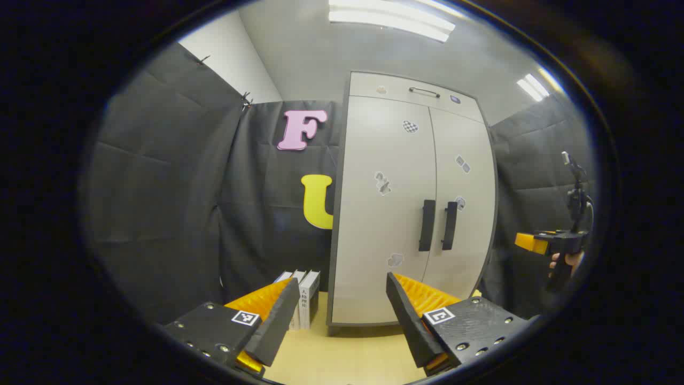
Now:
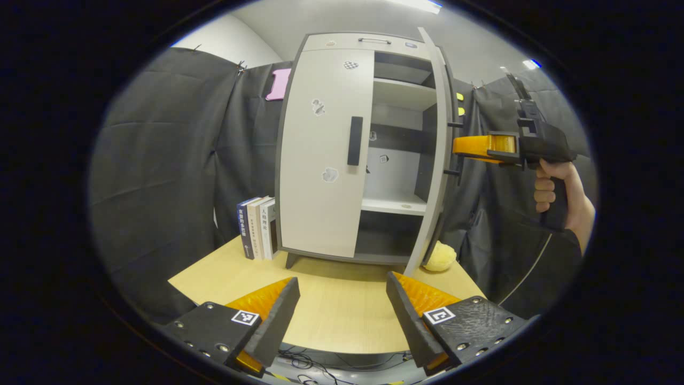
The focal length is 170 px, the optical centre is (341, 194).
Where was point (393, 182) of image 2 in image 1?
hidden
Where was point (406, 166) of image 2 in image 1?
hidden
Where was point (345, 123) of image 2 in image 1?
[413, 206]
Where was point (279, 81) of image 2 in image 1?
[293, 126]
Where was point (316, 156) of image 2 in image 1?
[381, 242]
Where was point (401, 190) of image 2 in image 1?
hidden
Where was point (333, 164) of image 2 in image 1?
[399, 250]
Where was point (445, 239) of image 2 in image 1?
hidden
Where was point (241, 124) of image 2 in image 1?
[248, 175]
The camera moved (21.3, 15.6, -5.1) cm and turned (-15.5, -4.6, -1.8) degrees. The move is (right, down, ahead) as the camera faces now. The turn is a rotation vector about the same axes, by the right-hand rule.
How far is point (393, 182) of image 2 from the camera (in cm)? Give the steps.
In image 1: hidden, so can't triangulate
Estimated depth ≈ 77.5 cm
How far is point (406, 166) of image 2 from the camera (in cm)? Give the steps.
In image 1: hidden, so can't triangulate
Estimated depth ≈ 74.7 cm
